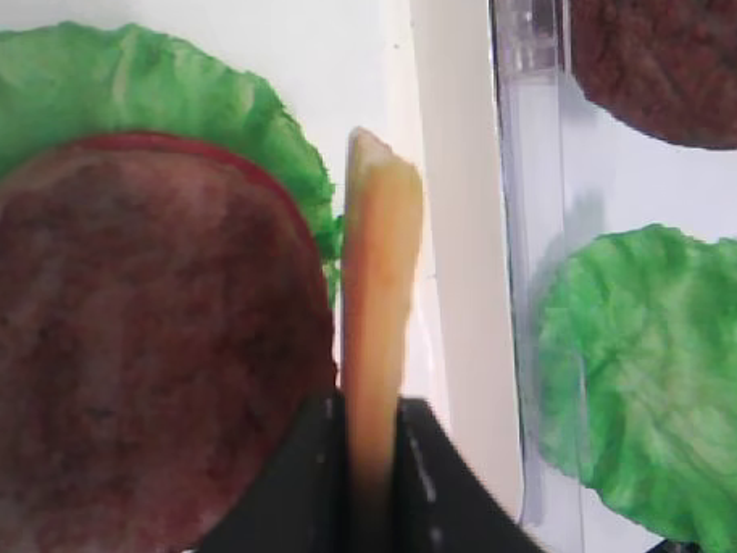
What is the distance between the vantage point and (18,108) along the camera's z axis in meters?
0.153

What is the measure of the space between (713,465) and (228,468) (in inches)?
6.91

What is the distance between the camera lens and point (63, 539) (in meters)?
0.158

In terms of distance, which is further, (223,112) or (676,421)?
(676,421)

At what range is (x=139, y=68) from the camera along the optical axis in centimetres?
16.4

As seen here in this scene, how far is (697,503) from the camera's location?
280mm

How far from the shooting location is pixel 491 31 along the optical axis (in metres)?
0.217

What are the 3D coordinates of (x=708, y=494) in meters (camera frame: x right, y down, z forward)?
(0.115, 0.074, 0.275)

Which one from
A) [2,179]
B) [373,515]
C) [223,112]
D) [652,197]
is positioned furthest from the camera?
[652,197]

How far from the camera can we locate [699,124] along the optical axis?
0.226m

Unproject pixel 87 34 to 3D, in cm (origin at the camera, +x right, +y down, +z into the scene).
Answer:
(-5.6, -4.9, 15.7)

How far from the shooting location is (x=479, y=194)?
234 millimetres

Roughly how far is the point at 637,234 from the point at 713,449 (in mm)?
75

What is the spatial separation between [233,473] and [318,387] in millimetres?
26

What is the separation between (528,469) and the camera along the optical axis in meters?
0.289

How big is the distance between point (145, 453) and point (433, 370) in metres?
0.118

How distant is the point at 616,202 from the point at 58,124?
0.685ft

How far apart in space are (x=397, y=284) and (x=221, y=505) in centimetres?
10.2

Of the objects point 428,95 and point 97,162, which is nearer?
point 97,162

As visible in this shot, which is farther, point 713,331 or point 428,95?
point 713,331

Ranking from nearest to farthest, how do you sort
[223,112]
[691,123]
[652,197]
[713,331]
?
[223,112]
[691,123]
[713,331]
[652,197]

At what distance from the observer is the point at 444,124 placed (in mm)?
232

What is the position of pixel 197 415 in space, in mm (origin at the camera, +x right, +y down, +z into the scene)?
(-36, 29, 167)
